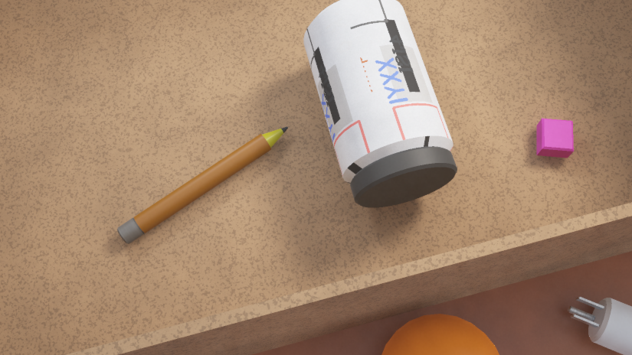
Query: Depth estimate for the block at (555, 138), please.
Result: 0.439 m
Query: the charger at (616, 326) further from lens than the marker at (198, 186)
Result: no
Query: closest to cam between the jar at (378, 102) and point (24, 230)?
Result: the jar at (378, 102)
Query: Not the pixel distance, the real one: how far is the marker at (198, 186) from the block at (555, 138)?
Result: 0.267 m
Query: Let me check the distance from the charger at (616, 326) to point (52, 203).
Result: 0.411 m
